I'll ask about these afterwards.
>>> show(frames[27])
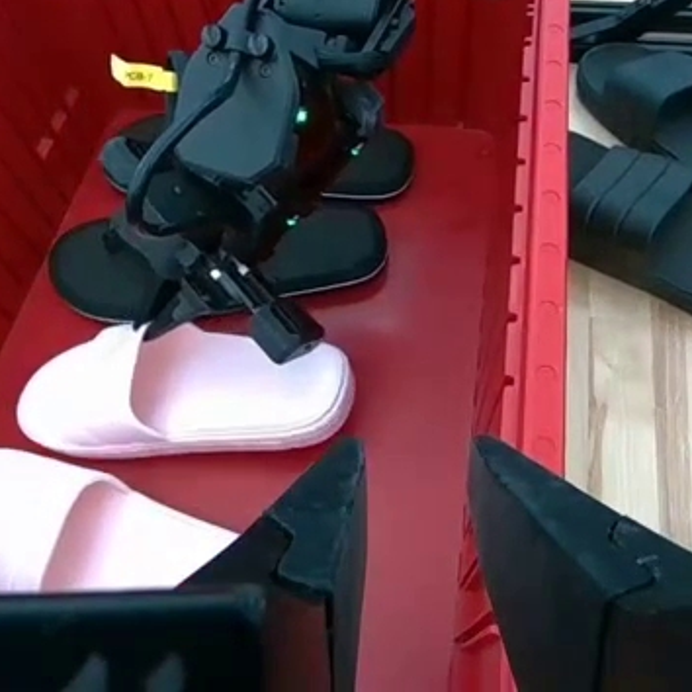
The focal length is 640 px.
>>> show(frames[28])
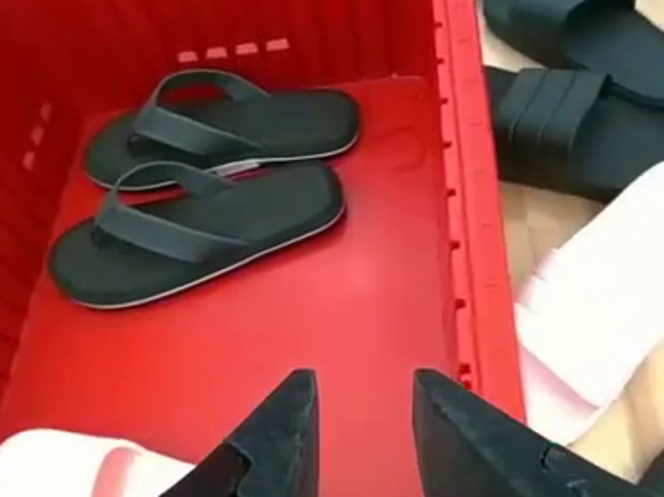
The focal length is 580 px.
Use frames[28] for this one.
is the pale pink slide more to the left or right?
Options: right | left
right
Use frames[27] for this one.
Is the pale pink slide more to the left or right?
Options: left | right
left
